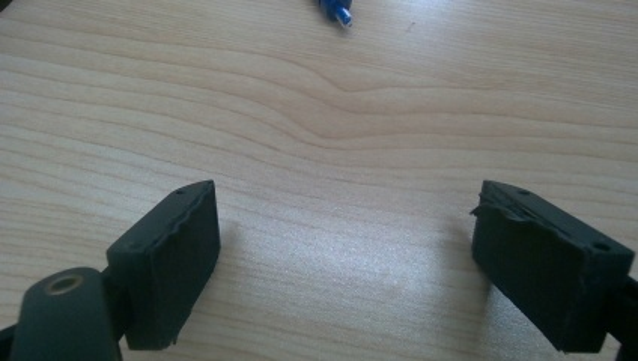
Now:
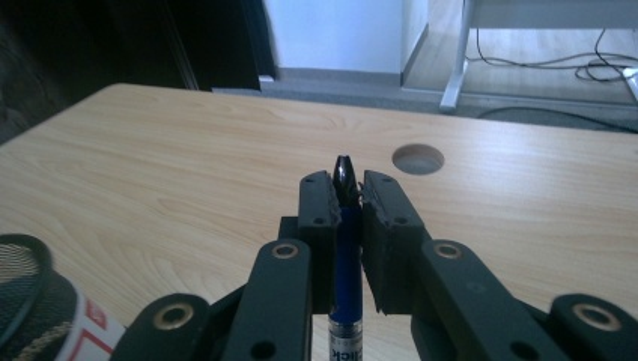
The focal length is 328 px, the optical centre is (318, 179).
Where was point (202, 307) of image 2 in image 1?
on the gripper
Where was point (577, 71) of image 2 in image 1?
out of view
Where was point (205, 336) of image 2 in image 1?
on the gripper
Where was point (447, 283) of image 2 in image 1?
on the gripper
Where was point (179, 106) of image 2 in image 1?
out of view
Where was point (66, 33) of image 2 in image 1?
out of view
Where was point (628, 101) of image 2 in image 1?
out of view
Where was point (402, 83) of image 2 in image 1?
out of view
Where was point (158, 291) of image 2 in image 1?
out of view
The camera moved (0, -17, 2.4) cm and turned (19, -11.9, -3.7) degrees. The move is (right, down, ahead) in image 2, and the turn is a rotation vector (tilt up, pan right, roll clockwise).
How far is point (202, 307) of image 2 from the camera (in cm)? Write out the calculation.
Same point in image 1: it moves with the camera, so can't triangulate
Estimated depth ≈ 5.7 cm
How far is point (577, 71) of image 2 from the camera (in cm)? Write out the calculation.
Same point in image 1: out of view, so can't triangulate
Estimated depth ≈ 159.5 cm
